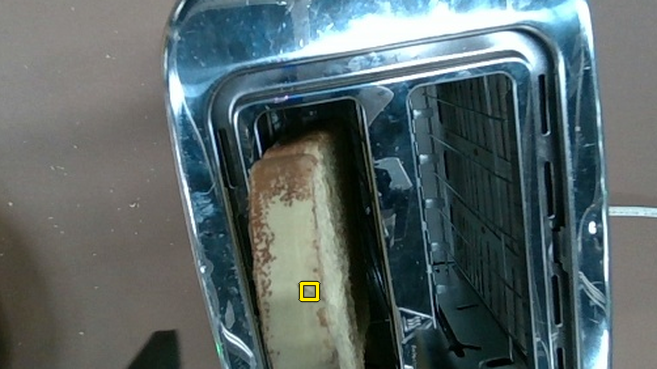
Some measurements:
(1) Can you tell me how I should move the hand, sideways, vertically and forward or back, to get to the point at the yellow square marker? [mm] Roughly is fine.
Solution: right by 5 millimeters / up by 27 millimeters / back by 22 millimeters
